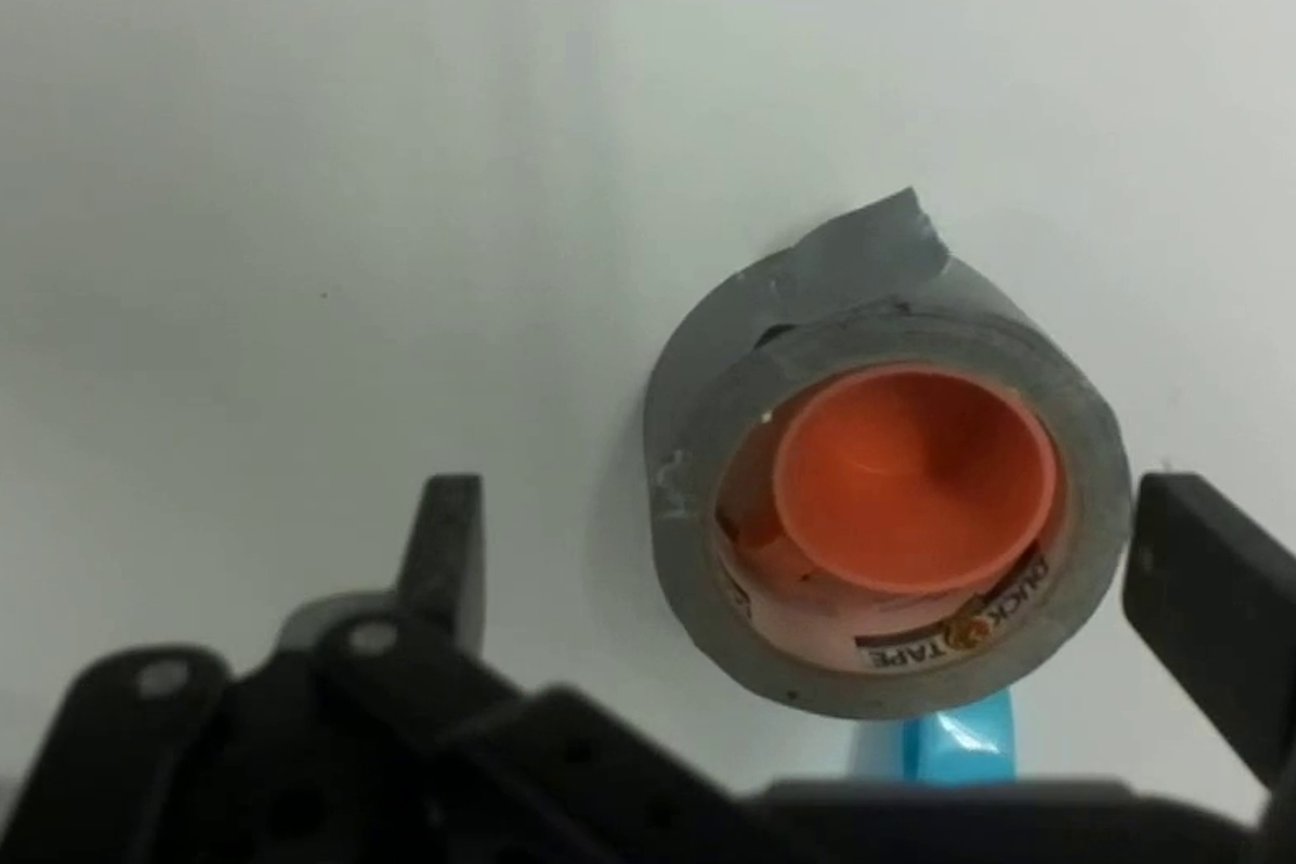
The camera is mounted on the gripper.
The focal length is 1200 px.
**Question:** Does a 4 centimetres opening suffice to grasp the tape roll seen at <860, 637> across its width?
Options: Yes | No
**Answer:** No

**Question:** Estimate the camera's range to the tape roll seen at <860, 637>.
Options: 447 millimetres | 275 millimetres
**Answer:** 275 millimetres

